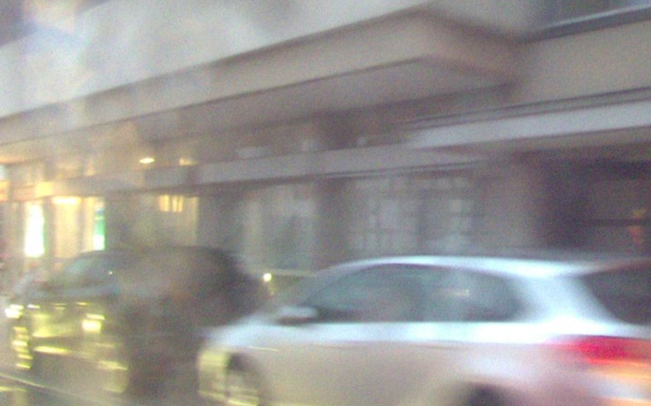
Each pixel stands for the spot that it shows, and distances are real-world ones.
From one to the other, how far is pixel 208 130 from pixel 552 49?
21.4 ft

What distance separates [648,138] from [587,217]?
1.68 meters

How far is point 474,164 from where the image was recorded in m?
9.03

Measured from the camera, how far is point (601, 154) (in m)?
8.01

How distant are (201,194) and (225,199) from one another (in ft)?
1.40

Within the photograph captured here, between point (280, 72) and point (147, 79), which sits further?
point (147, 79)

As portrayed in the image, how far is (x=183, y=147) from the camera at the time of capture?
1569 cm

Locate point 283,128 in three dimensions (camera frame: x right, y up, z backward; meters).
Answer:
(-0.61, 1.11, -12.94)

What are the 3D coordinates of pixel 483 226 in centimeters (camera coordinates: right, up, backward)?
(177, -25, -898)

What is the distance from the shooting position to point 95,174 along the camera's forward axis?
17.9 metres

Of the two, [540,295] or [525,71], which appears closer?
[540,295]

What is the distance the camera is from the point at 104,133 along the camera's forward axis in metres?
14.2

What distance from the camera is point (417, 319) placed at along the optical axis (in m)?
5.51

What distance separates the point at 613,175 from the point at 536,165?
854 millimetres

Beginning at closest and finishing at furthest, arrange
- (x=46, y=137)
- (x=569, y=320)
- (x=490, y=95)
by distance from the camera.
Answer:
(x=569, y=320)
(x=490, y=95)
(x=46, y=137)

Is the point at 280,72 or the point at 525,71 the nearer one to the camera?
the point at 525,71

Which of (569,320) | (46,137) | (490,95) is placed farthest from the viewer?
(46,137)

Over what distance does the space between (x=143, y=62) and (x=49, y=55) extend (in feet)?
11.2

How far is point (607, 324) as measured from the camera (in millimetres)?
4553

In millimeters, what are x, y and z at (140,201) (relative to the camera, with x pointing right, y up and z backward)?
(-3238, 26, -15298)

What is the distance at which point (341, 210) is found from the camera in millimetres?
11357

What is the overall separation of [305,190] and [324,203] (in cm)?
131

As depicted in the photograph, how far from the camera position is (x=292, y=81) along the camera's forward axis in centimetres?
945
